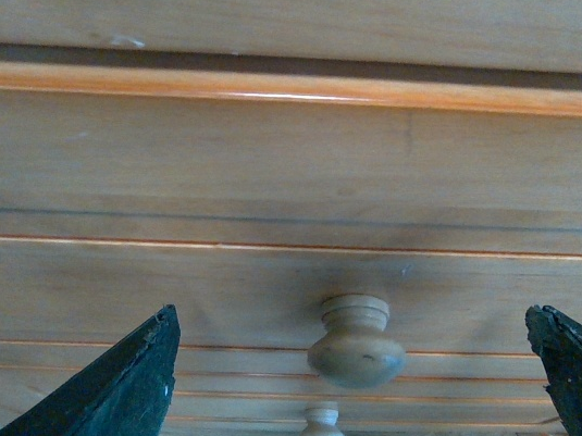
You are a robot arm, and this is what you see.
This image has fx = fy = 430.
which farther the spot at (308, 296) vs the spot at (337, 102):
The spot at (308, 296).
the spot at (62, 191) distance to camera:
3 inches.
the spot at (472, 311) camera distance:
4 inches.
the spot at (287, 170) camera range:
3 inches.
the spot at (458, 173)–the spot at (472, 311) distance:
2 inches.
the spot at (458, 173) camera depth:
3 inches.
